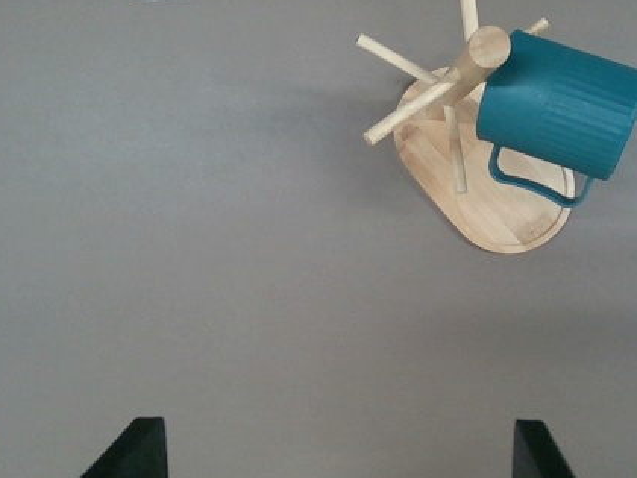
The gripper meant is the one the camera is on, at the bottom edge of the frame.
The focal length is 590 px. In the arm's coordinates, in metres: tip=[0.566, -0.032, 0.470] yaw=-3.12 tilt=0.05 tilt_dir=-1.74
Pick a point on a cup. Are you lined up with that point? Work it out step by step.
Cup: pixel (563, 105)
Where the gripper would land: (364, 271)
Error right in the picture ≈ 0.136 m
Error up in the picture ≈ 0.133 m
Picture right, in the arm's axes = (cos(yaw), sin(yaw)) = (cos(-3.12), sin(-3.12)) = (-1.000, -0.022)
Picture up, in the arm's axes = (-sin(yaw), cos(yaw)) = (0.022, -1.000)
Move = error right × picture right + error up × picture up = 0.136 × (-1.000, -0.022) + 0.133 × (0.022, -1.000) = (-0.133, -0.136) m
New position = tip + move = (0.566, -0.032) + (-0.133, -0.136) = (0.433, -0.168) m
Length of the move = √((-0.133)² + (-0.136)²) = 0.190 m
Lined up (within 0.02 m)? 0.190 ≥ 0.02, so no
